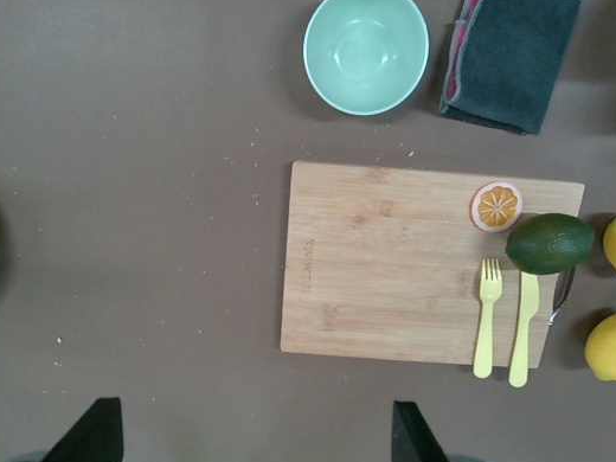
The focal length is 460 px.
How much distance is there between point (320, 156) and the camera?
524 mm

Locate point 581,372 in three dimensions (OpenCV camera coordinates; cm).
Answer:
(35.5, 18.4, 59.8)

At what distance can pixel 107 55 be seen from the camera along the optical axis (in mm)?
493

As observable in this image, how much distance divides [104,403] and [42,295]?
50.9cm

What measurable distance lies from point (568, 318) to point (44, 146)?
66.5 cm

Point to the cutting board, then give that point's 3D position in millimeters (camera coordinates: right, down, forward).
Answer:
(384, 262), at (89, 37, 541)

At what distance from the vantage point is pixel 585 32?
1.615 ft

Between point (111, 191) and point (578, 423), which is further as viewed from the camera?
point (578, 423)

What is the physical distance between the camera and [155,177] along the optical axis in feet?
1.733

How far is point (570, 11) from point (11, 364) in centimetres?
78.4

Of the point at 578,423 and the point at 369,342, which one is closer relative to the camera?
the point at 369,342

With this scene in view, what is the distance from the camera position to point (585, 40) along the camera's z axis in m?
0.494

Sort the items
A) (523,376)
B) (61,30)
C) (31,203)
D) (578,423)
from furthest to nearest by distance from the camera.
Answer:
(578,423) → (523,376) → (31,203) → (61,30)

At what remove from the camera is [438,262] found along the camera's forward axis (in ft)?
1.776

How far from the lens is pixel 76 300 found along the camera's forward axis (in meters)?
0.569

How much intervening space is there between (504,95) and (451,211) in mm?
132

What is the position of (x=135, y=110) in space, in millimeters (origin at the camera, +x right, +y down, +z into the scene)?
(-193, -134, 509)

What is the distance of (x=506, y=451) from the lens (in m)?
0.631
